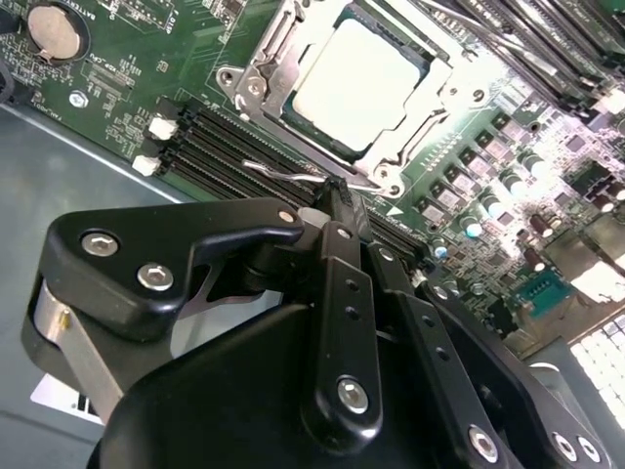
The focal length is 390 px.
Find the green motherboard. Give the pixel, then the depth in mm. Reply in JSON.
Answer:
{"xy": [118, 88], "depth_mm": 173}

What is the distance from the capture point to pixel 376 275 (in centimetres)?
11.5

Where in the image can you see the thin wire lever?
(285, 177)

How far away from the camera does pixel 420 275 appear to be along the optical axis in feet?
0.68

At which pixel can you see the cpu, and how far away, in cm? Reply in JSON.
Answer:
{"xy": [356, 82], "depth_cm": 16.0}

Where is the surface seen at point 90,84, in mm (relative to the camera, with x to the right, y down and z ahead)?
(-100, -66, 173)

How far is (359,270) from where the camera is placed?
0.10 m

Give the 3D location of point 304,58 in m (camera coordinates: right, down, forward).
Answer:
(-0.003, -0.071, 0.157)

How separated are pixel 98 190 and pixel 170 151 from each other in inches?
1.65

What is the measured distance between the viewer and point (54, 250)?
70 millimetres

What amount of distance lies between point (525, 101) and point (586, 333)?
0.399 feet

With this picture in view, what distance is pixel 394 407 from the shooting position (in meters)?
0.07

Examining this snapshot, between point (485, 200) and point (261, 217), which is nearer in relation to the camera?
point (261, 217)

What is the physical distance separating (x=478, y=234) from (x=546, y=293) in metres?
0.06

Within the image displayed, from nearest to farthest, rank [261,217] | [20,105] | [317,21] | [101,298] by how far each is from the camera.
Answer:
[101,298] < [261,217] < [317,21] < [20,105]

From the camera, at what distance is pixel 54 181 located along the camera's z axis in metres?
0.19

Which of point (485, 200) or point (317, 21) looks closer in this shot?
point (317, 21)

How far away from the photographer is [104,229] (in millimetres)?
79

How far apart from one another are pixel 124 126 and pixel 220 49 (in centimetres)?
6.0

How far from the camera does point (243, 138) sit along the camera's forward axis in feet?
0.59
